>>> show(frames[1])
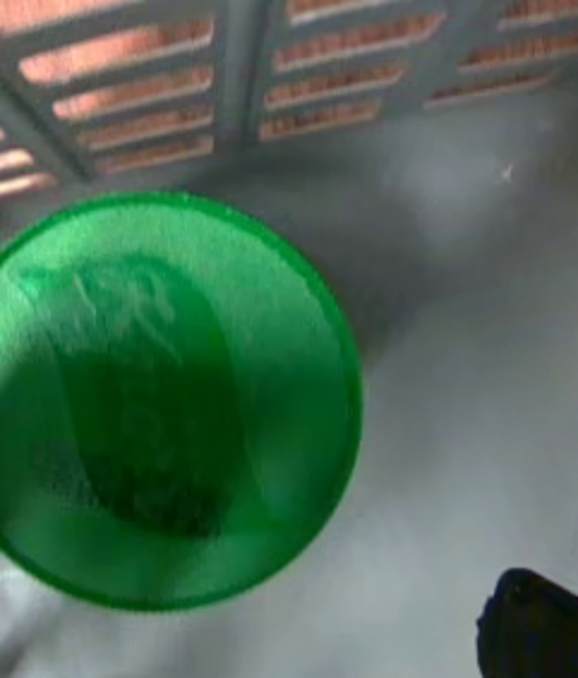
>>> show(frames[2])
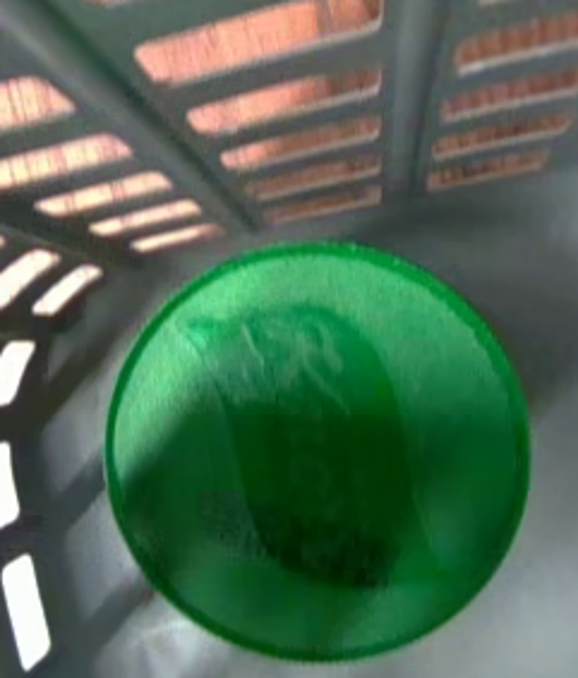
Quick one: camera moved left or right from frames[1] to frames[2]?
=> left
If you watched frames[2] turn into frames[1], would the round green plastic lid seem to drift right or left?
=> left
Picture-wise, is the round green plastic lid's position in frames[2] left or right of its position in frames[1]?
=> right
